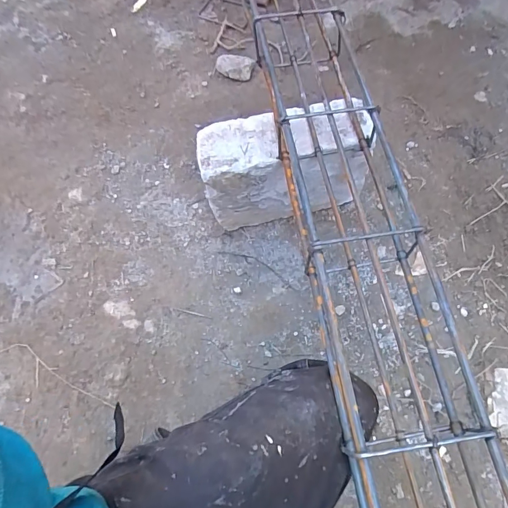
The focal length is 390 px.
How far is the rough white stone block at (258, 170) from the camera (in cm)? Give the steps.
Edges: (200, 177), (376, 138)
True size ≈ 32.9 cm
Apparent size = √((376 − 200)² + (177 − 138)²) = 180 px
Depth = focal length × true size ÷ apparent size = 390 × 32.9 ÷ 180 = 71.3 cm
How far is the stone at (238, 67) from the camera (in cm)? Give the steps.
Edges: (215, 64), (253, 71)
True size ≈ 9.9 cm
Apparent size = √((253 − 215)² + (71 − 64)²) = 39 px
Depth = focal length × true size ÷ apparent size = 390 × 9.9 ÷ 39 = 99.0 cm
